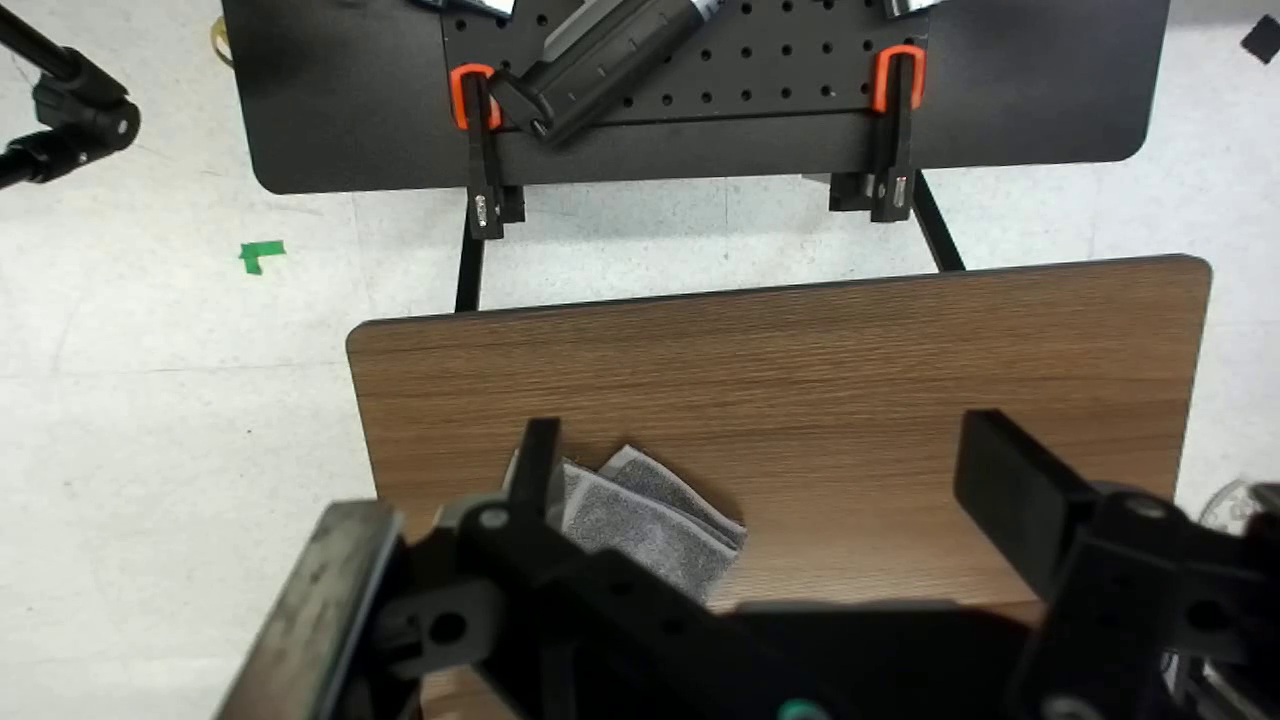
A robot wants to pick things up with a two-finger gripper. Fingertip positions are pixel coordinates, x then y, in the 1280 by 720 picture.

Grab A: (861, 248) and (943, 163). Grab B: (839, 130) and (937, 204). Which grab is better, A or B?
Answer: B

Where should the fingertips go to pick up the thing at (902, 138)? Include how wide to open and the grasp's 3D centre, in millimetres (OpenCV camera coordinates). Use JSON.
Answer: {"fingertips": [[861, 136], [918, 136]], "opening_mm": 39, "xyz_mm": [167, -152, 493]}

